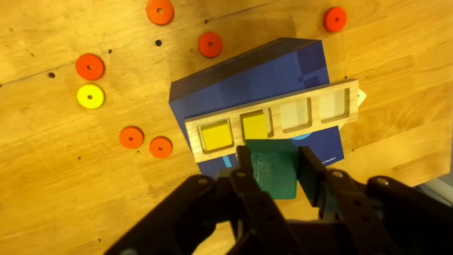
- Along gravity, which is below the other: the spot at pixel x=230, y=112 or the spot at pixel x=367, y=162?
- the spot at pixel x=367, y=162
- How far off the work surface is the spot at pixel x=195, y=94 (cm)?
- 12 centimetres
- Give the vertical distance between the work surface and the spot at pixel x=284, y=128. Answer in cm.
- 13 centimetres
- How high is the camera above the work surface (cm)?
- 41 centimetres
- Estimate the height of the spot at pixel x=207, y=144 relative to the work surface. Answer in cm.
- 13 centimetres
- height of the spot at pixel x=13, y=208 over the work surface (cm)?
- 0 centimetres
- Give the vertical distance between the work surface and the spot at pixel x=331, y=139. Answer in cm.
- 12 centimetres
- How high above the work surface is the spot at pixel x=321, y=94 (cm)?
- 13 centimetres
